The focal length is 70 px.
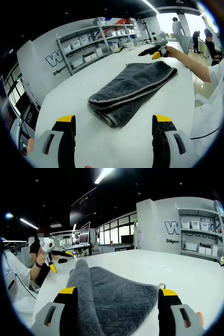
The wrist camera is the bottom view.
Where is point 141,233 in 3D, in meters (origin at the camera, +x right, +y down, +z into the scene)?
(1.135, -0.722, 2.669)

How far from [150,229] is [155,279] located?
2612 mm

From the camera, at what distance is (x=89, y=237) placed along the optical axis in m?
0.756

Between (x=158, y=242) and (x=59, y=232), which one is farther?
(x=59, y=232)

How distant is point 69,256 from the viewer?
1.241ft

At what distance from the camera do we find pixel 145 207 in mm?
2292

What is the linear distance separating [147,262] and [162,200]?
2.848 m

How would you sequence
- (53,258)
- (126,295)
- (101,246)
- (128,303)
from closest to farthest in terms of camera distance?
(128,303) → (126,295) → (53,258) → (101,246)

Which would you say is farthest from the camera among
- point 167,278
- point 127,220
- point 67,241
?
point 67,241

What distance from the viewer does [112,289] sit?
0.645 feet

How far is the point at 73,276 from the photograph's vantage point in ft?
0.733

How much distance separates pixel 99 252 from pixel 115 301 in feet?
10.459

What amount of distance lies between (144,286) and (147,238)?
2.684 metres

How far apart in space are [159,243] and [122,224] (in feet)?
9.092

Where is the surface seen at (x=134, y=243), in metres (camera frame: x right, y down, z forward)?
(0.831, -0.313, 2.618)

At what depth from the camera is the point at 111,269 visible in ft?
1.306

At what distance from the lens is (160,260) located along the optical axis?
48.6 centimetres

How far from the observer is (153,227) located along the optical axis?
2250 mm

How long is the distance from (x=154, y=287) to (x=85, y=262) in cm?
30.9

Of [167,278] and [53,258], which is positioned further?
[53,258]

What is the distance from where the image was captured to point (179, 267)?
1.025 feet

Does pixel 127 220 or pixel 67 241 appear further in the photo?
pixel 67 241

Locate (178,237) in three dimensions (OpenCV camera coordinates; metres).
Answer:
(2.111, -0.503, 1.624)
